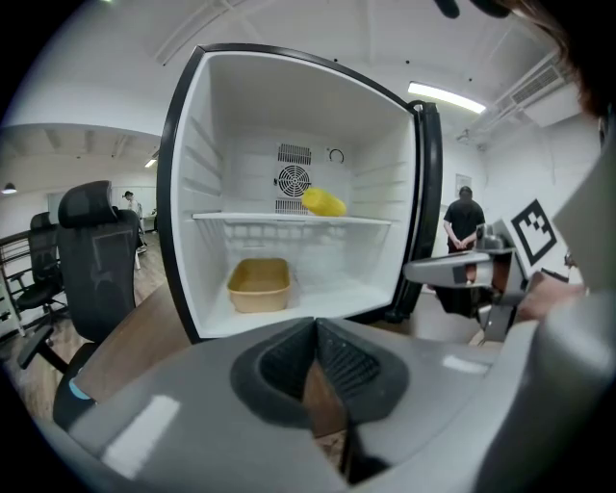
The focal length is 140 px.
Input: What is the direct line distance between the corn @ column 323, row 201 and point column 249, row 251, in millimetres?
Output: My estimate is 247 mm.
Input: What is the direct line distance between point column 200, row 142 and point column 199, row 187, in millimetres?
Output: My estimate is 70 mm.
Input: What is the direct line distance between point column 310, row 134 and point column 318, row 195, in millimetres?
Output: My estimate is 243 mm.
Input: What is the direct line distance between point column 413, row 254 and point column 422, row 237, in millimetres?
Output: My estimate is 40 mm.
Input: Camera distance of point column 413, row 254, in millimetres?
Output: 262 mm.
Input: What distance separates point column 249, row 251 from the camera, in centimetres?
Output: The camera is 37.8 cm from point column 249, row 251.
